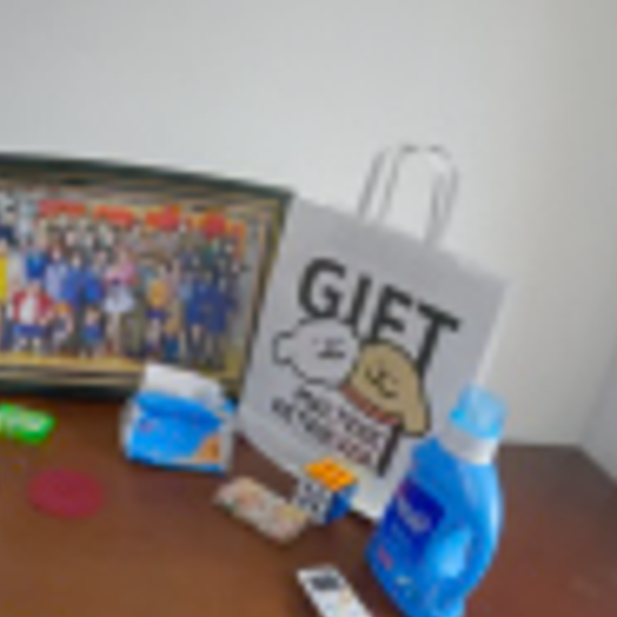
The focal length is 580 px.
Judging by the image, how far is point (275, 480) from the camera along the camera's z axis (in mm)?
732

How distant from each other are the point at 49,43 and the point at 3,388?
0.511 m

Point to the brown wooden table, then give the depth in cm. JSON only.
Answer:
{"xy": [96, 607], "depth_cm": 44.3}

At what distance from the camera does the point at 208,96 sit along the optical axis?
32.54 inches

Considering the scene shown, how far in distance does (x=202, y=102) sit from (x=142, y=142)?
0.355 feet

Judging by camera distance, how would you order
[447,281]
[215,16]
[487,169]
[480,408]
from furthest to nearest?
[487,169], [215,16], [447,281], [480,408]

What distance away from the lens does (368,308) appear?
2.252ft

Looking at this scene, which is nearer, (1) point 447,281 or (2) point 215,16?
(1) point 447,281

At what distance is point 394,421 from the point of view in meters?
0.674

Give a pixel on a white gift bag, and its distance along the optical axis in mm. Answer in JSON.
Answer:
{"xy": [374, 348], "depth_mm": 683}

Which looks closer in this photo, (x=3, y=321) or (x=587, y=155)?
(x=3, y=321)

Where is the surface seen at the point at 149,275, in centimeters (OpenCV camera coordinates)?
(-22.5, -5.1, 81.0)

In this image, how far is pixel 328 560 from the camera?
1.993 ft

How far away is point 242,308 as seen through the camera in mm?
879

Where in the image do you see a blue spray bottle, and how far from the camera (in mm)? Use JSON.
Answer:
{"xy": [441, 507], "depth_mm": 537}

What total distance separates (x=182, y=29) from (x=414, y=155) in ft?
1.431

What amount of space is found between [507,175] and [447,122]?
175 millimetres

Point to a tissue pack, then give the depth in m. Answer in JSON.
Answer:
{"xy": [175, 427], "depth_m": 0.695}

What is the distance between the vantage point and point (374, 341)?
26.90 inches

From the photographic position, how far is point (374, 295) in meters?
0.680

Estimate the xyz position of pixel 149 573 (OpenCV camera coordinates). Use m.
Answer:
(-0.149, 0.256, 0.505)
